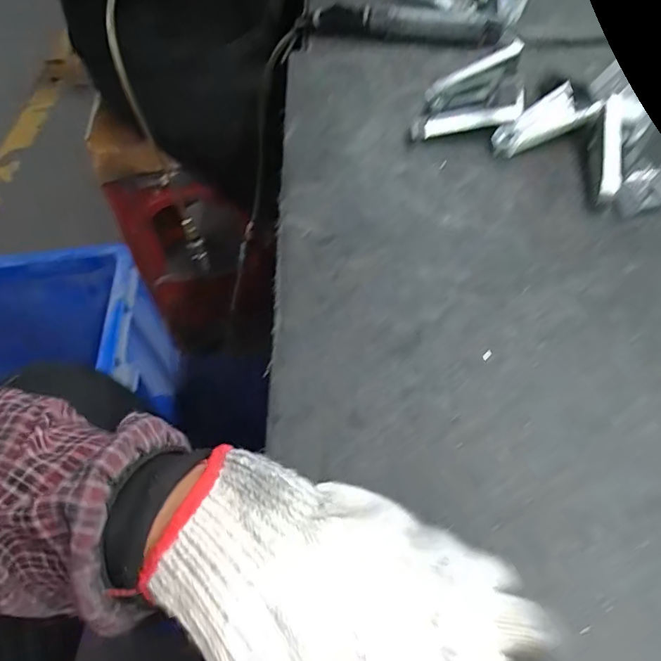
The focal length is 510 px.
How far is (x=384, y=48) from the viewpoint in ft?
1.88

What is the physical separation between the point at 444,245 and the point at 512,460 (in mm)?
170

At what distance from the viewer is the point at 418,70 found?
1.730 feet

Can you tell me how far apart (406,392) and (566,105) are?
31.2cm

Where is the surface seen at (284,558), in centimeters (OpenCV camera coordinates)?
(-1.6, 8.1, 18.2)

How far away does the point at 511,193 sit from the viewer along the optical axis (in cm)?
42.8

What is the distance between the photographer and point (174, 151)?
82.7cm

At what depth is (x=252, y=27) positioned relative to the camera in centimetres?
52.1

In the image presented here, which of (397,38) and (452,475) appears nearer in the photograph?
(452,475)

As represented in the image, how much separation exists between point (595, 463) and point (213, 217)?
94.2cm

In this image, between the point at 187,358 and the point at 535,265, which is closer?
the point at 535,265

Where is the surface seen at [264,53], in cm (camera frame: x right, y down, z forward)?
(-7.7, -32.2, 59.7)

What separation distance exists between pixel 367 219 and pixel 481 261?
9.4 cm

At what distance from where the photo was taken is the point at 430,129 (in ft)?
1.51

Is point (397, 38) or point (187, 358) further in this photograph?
point (187, 358)

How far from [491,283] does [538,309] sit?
37 millimetres

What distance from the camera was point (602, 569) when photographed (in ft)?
0.87

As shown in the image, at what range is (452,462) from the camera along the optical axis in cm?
29.7

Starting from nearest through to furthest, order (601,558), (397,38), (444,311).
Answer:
1. (601,558)
2. (444,311)
3. (397,38)

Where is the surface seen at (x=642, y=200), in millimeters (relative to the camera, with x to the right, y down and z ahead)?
(248, -104, 408)

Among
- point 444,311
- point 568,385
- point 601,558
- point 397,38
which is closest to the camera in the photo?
point 601,558

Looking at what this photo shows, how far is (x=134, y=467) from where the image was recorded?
0.21 metres

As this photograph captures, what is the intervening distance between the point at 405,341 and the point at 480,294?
0.07 meters
